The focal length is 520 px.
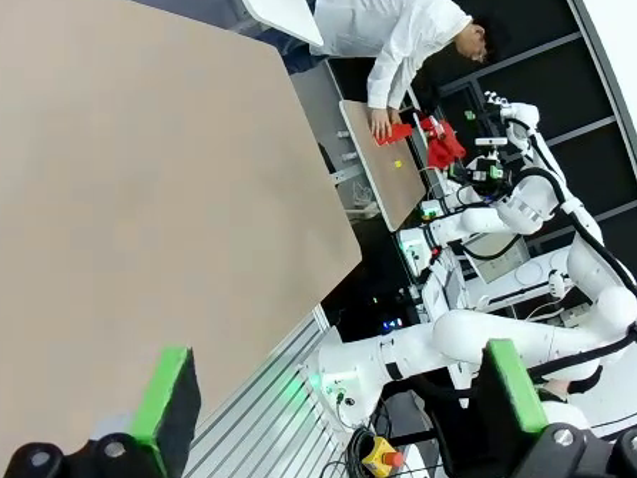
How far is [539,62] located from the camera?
350.6 centimetres

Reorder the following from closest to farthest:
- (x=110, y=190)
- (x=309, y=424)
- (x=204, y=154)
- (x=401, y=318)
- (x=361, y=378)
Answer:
(x=110, y=190) → (x=204, y=154) → (x=309, y=424) → (x=361, y=378) → (x=401, y=318)

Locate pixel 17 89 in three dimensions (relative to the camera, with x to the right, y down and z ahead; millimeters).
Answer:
(-326, -156, 477)

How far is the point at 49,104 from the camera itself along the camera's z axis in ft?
1.688

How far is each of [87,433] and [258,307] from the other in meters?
0.382

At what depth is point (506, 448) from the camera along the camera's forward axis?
11.2cm

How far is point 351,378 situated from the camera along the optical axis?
3.691ft

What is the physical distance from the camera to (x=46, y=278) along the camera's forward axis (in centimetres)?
45.1

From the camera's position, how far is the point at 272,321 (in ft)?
2.644

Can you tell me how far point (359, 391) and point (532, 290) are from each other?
258.7cm

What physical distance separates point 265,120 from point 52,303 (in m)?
0.692

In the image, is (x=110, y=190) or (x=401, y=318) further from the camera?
(x=401, y=318)

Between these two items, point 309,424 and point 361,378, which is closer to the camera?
point 309,424

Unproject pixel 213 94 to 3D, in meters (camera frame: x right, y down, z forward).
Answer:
(-0.187, -0.251, 0.874)

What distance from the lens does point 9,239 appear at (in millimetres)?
424

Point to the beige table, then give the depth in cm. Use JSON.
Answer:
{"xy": [60, 220], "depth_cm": 49.0}

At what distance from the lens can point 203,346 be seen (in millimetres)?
634

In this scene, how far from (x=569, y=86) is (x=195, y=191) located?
360.9 cm
